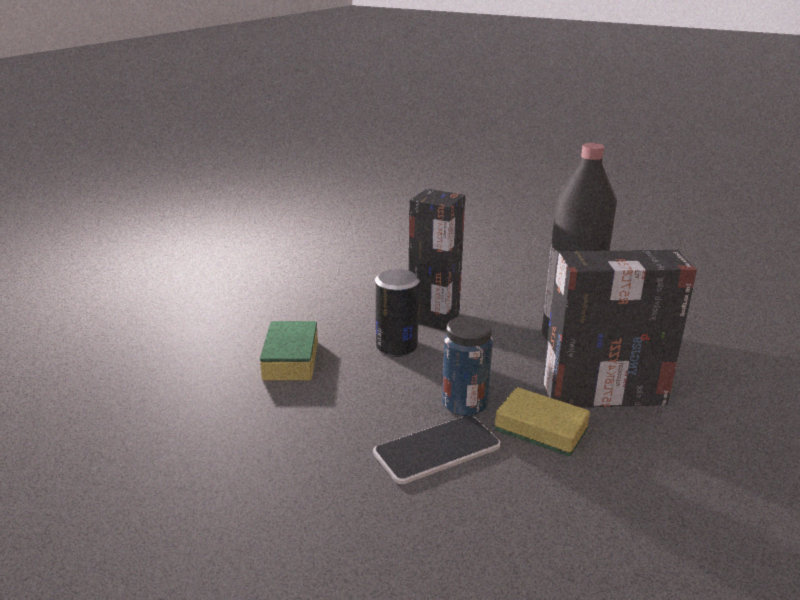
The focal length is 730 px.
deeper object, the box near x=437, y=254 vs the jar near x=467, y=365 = The box.
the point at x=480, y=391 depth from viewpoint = 963 mm.
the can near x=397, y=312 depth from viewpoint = 1076 mm.
